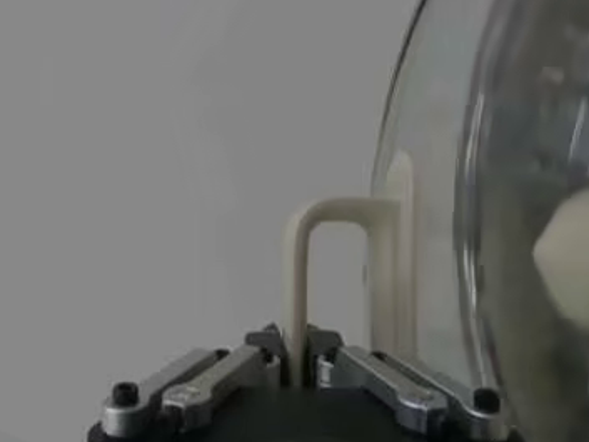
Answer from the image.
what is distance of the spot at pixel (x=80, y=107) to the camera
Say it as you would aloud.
five hundred sixty-seven millimetres

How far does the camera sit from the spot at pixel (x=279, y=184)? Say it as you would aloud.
five hundred seventy-six millimetres

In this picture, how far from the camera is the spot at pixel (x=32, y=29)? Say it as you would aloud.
five hundred seventy-six millimetres

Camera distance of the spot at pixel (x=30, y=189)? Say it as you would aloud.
five hundred forty-four millimetres

